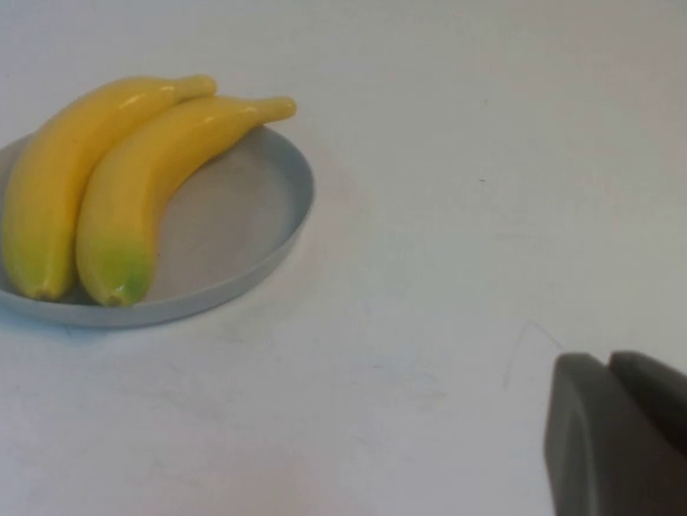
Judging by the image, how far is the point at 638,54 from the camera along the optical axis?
0.547 m

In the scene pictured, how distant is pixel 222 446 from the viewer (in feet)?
0.840

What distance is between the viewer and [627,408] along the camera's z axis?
9.4 centimetres

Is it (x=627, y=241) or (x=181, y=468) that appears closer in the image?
(x=181, y=468)

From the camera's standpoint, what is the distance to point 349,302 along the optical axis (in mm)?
318

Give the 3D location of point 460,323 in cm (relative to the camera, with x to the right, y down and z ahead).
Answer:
(5.2, 2.9, 31.1)

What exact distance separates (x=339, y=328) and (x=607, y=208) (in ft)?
0.569

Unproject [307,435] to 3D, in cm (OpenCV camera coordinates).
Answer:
(-1.4, 6.6, 26.1)

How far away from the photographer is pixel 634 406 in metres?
0.095

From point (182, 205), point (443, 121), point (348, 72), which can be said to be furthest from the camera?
point (348, 72)

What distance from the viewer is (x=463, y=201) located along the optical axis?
385mm

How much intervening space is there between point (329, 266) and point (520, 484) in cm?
13.4

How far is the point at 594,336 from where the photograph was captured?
30.9 cm

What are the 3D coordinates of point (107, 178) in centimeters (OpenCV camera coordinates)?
(-10.5, -3.6, 31.5)

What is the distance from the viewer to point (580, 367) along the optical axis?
10.9cm

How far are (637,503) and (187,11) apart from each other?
57.2cm

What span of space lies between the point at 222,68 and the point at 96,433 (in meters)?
0.310

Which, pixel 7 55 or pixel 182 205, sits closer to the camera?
pixel 182 205

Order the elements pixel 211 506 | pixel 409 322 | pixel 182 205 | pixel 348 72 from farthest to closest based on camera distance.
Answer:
pixel 348 72 > pixel 182 205 > pixel 409 322 > pixel 211 506

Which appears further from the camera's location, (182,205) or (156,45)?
(156,45)

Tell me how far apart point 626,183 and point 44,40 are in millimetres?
412

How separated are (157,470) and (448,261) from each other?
6.61 inches

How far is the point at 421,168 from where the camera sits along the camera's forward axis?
40.8cm
